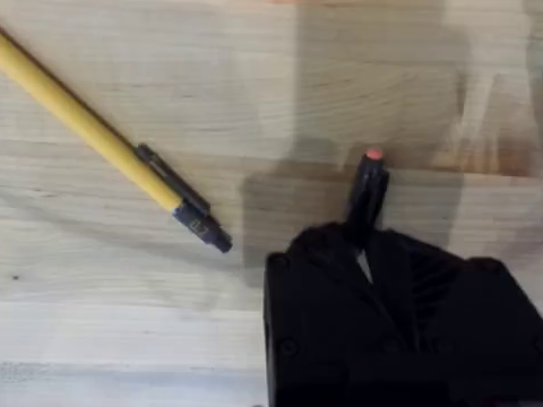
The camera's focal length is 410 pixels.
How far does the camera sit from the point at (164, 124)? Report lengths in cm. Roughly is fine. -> 18 cm
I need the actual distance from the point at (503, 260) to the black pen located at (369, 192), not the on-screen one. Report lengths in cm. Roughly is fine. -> 9 cm
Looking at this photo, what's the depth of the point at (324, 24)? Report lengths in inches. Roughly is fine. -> 6 in
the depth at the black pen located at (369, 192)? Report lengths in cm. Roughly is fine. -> 20 cm
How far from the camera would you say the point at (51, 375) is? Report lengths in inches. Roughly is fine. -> 10 in
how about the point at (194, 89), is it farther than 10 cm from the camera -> yes
